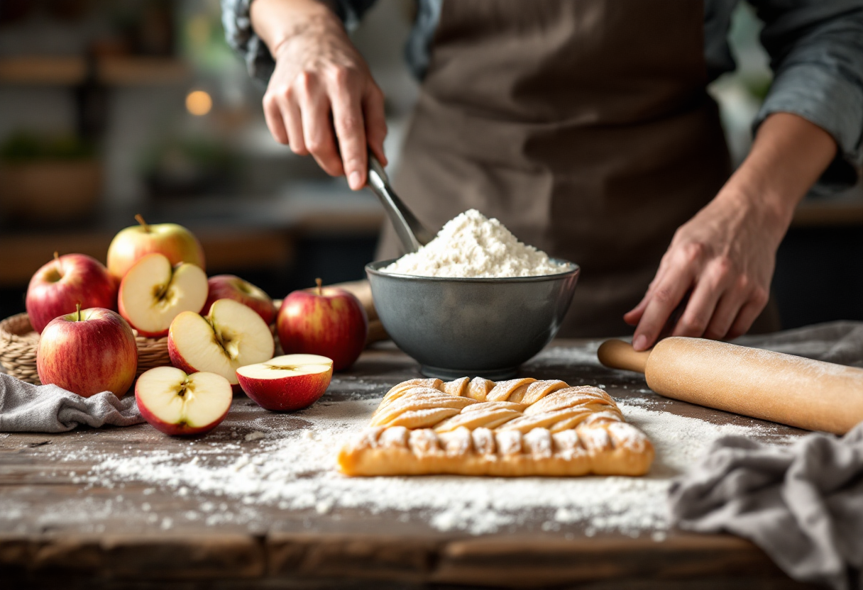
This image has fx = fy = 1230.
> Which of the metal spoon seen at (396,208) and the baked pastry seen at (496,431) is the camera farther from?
The metal spoon.
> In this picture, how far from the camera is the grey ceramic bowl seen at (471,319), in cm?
100.1 cm.
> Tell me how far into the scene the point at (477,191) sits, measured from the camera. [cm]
129.7 cm.
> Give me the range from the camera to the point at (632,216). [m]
1.289 m.
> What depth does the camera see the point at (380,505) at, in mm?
788 mm.
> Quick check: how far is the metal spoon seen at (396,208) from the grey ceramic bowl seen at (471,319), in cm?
14.2 cm.
